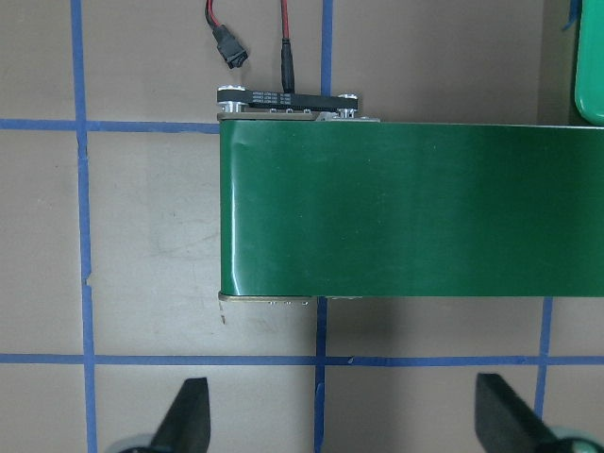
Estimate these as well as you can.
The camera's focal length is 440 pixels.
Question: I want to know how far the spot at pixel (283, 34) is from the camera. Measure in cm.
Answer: 42.2

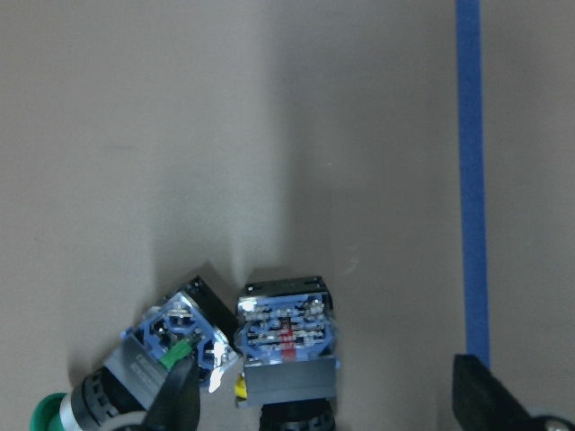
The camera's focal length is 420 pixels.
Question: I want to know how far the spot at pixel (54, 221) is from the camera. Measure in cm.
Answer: 17.4

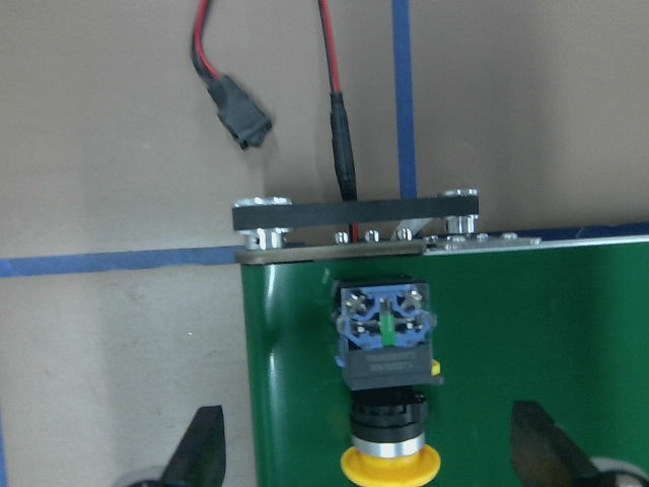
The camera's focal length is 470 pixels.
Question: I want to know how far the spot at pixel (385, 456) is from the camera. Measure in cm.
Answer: 18.4

